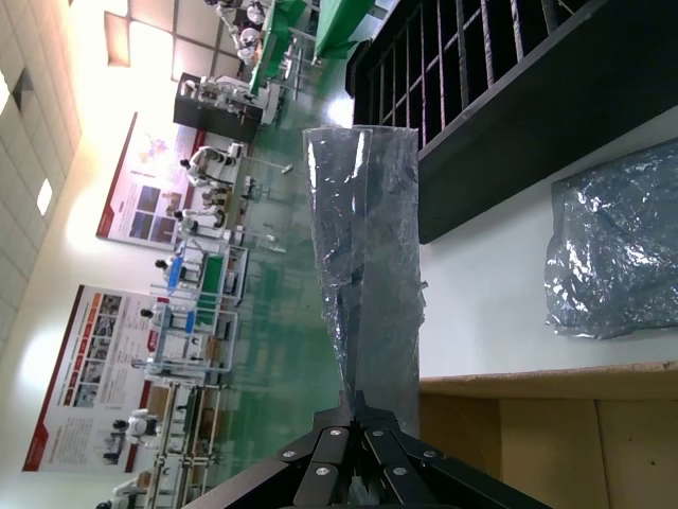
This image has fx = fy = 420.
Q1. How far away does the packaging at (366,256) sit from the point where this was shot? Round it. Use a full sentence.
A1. The z-distance from the camera to the packaging at (366,256) is 7 inches.

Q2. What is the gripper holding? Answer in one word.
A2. Bag

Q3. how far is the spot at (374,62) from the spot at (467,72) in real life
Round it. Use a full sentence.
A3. The vector from the spot at (467,72) to the spot at (374,62) has a length of 10 inches.

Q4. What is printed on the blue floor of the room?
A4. The floor is green, not blue, and no printing can be made out on it.

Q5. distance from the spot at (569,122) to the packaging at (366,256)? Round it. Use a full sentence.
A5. The real-world distance between the spot at (569,122) and the packaging at (366,256) is approximately 12 inches.

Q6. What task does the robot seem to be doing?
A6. It seems to be picking up clear plastic bags and moving them between the table and a container.

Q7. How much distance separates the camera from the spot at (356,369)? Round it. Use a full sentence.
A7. In camera coordinates, the spot at (356,369) has a depth of 7 inches.

